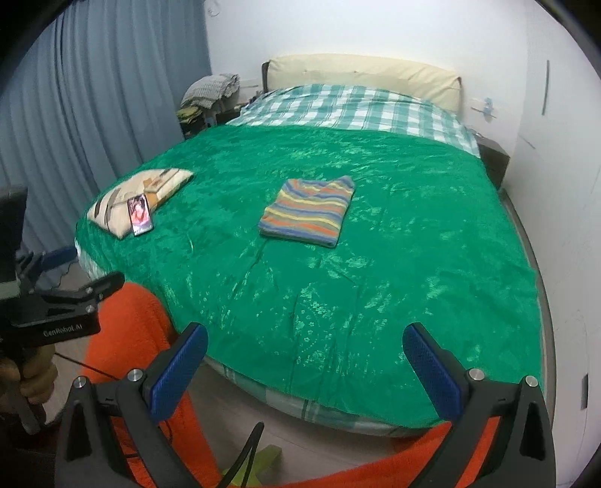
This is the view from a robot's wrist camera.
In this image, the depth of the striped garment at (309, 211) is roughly 576 mm.
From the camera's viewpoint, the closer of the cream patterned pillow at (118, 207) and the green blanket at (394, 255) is the green blanket.
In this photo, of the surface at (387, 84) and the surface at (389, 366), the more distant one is the surface at (387, 84).
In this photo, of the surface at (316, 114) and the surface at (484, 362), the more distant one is the surface at (316, 114).
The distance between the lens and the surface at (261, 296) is 421 mm.
